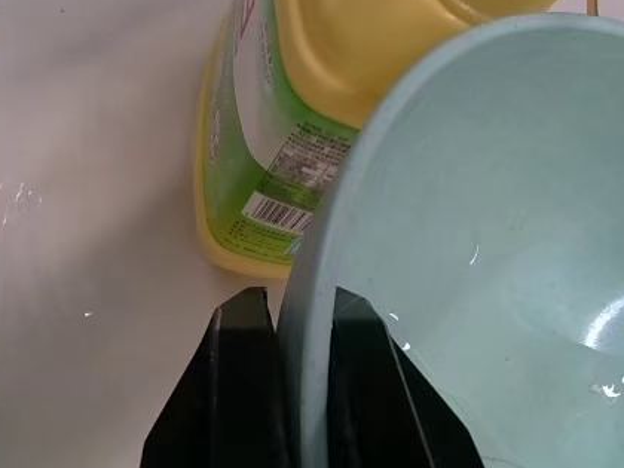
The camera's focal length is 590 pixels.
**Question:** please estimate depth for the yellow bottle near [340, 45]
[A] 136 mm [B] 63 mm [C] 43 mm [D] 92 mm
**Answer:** A

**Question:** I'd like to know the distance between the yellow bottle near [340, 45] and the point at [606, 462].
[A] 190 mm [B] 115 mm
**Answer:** B

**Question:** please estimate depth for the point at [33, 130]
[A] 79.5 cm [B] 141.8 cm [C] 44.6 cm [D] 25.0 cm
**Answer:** D

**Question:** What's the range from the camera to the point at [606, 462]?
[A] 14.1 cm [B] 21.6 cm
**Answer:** A

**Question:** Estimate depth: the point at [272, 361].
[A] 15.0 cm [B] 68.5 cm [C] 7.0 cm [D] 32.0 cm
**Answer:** C

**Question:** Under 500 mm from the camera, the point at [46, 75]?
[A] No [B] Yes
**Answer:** B

